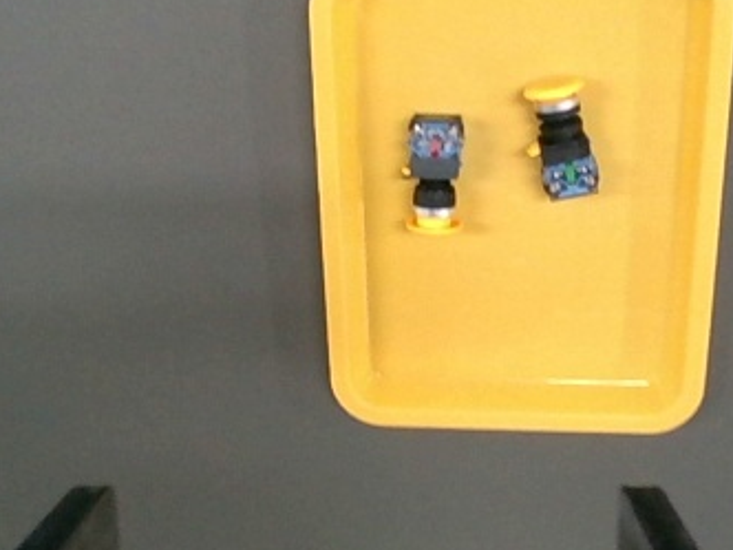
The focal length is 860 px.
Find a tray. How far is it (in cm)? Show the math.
Location: (557, 316)
Endpoints: (319, 189), (720, 189)
Span in pixels = 720 - 319 = 401 px
Physical span ≈ 26.5 cm
Depth = focal length * physical span / span in pixels = 860 * 26.5 / 401 = 56.8 cm
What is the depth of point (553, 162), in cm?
55.3
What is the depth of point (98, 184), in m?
0.628
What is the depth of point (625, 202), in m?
0.589
